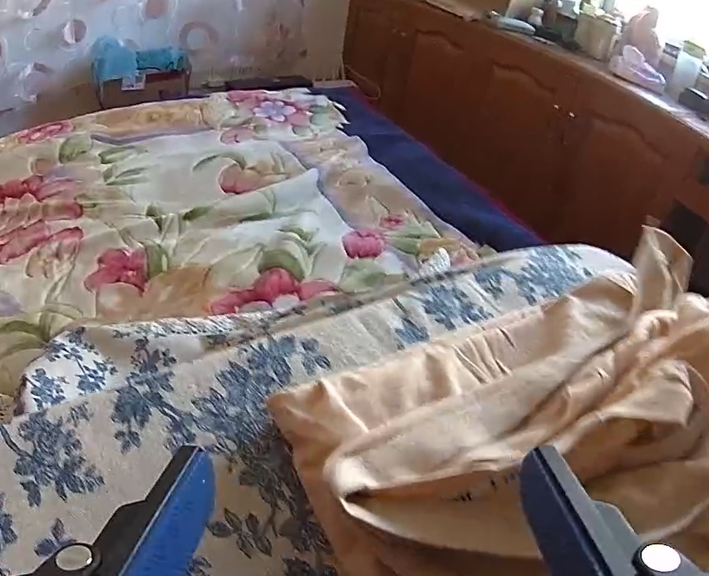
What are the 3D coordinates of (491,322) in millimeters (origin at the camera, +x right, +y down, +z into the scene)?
(69, 17, 253)

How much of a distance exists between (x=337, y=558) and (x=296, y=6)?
1.95 metres

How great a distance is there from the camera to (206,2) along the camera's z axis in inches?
60.79

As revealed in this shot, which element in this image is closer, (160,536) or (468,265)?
(160,536)

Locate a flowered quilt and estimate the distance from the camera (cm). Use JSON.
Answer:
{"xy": [87, 234], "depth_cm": 69.1}

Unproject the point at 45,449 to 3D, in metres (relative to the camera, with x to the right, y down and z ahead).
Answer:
(-0.129, 0.065, 0.178)

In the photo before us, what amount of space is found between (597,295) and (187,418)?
223 millimetres

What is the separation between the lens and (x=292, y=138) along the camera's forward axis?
104.8 cm

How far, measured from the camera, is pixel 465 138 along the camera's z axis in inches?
62.61

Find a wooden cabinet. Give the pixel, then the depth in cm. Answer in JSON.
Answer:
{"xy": [553, 118], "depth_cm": 128.9}

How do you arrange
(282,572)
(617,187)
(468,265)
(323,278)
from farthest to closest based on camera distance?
(617,187) → (323,278) → (468,265) → (282,572)

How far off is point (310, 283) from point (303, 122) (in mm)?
585

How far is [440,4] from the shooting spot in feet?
4.93

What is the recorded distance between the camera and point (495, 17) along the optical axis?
1.38 meters

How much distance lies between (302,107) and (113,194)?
551mm

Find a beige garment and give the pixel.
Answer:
[545, 401]

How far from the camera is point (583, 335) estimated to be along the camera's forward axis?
23.8 cm

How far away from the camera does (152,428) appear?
7.74 inches

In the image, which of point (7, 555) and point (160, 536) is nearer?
point (160, 536)

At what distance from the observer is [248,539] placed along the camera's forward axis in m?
0.17
